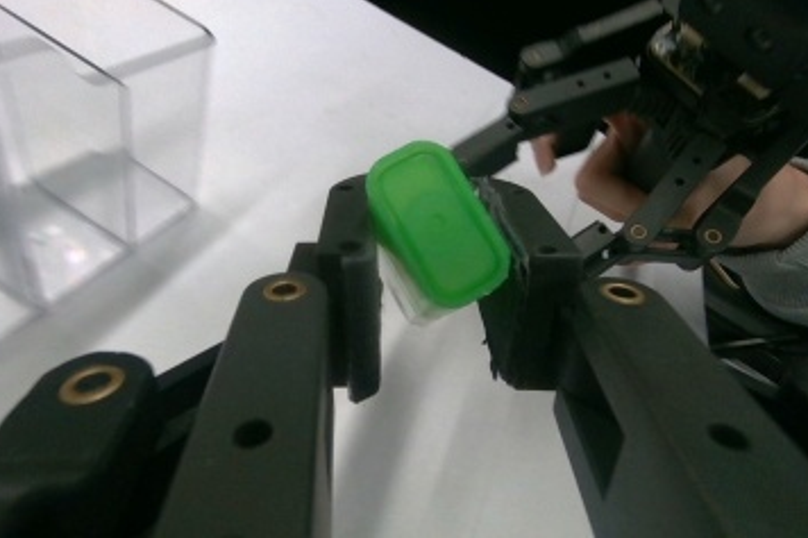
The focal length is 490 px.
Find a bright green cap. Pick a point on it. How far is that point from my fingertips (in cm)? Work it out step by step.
Where the fingertips would meet: pixel (414, 244), depth ≈ 10.8 cm
Bright green cap: pixel (436, 234), depth ≈ 8.4 cm
Forward = object depth - fingertip depth = 8.4 - 10.8 = -2.4 cm
Right of the fingertips ≈ 0.3 cm
Down from the fingertips ≈ -0.1 cm
Straight-line distance = sqrt(forward^2 + right^2 + down^2) = sqrt((-2.4)^2 + 0.3^2 + (-0.1)^2) = 2.4 cm
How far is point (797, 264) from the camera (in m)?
0.227
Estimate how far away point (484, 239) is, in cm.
8.3
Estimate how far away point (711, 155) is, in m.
0.163
